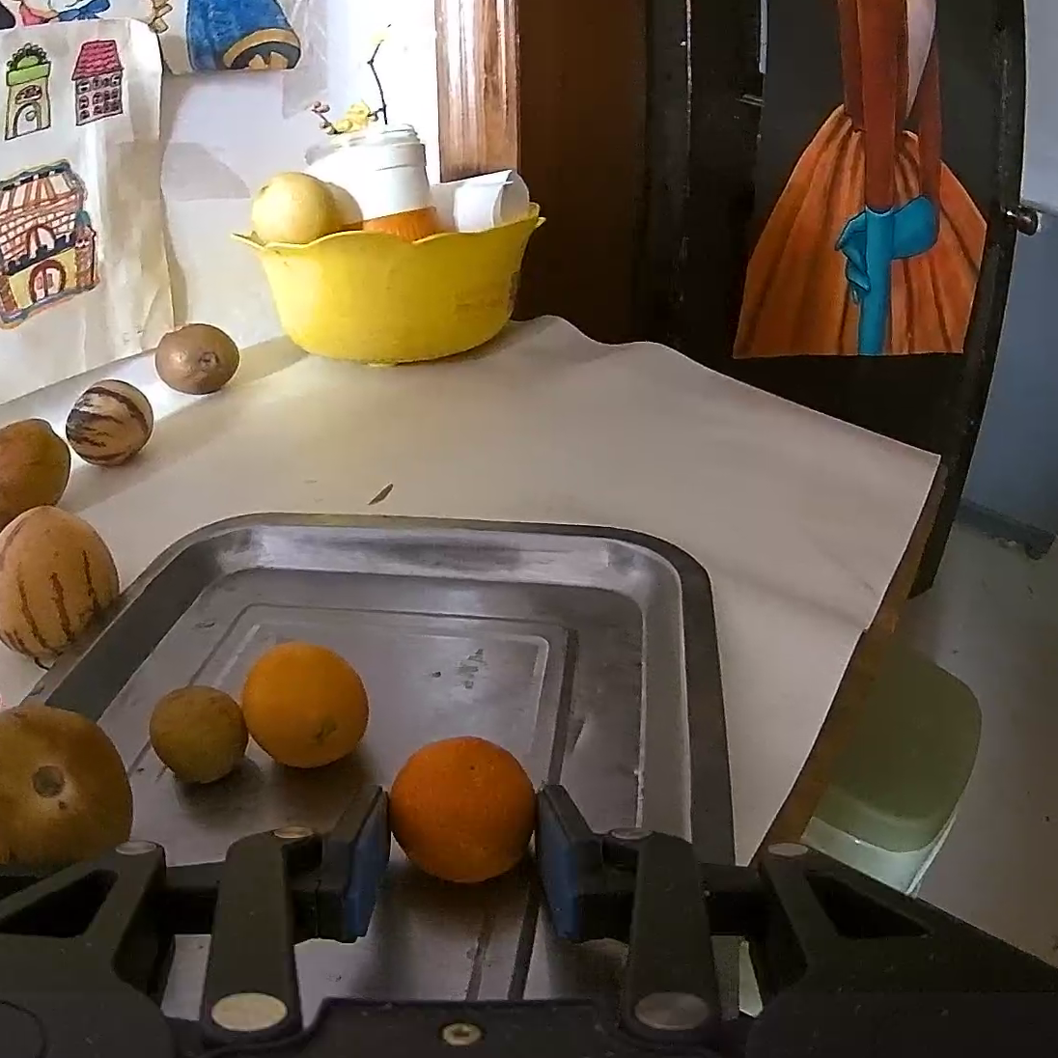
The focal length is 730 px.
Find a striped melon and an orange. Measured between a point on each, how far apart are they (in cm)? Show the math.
Striped melon: at (50, 580), depth ≈ 21.7 cm
Orange: at (460, 808), depth ≈ 14.0 cm
Gap in the image plane ≈ 14.9 cm
Depth gap = 21.7 - 14.0 = 7.7 cm
Straight-line distance = sqrt(gap in the image plane^2 + depth gap^2) = sqrt(14.9^2 + 7.7^2) = 16.8 cm
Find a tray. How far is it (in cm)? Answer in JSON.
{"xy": [675, 662], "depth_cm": 20.3}
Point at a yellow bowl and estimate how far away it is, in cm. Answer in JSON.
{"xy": [393, 292], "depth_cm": 40.5}
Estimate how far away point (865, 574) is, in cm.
26.9
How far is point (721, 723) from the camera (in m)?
0.178
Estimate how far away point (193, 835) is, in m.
0.176
